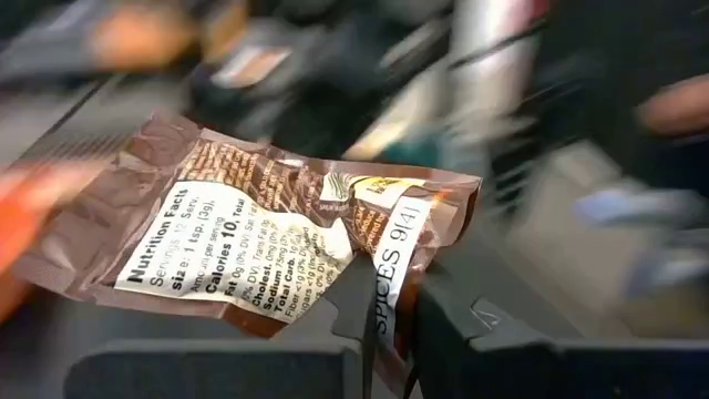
Estimate the real-world distance between point 448,362 and the brown packet at 277,261. -> 6.2 cm
how much deeper in the frame is the brown packet at 277,261 than point 448,362 -> 4.3 cm
depth of point 304,194 -> 12.4 cm
